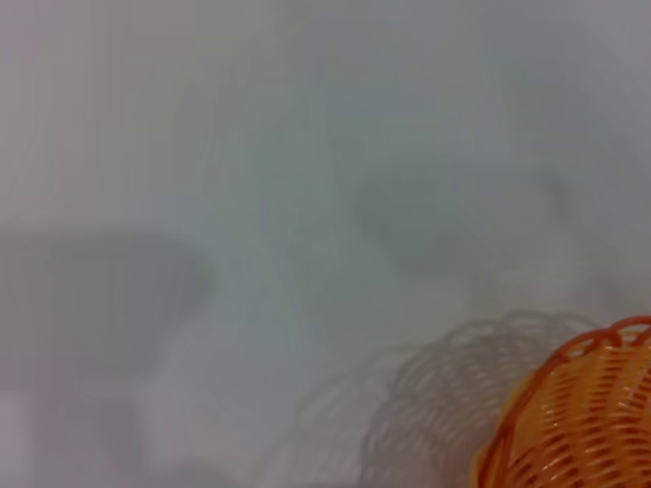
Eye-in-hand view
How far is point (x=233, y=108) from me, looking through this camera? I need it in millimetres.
255 mm
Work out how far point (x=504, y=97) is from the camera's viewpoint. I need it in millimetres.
320 mm
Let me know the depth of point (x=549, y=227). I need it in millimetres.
301 mm
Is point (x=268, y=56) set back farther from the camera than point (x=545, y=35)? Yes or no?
No
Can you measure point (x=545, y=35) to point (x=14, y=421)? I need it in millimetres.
321 mm
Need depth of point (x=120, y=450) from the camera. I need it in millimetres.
197 mm
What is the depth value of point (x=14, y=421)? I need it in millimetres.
189 mm
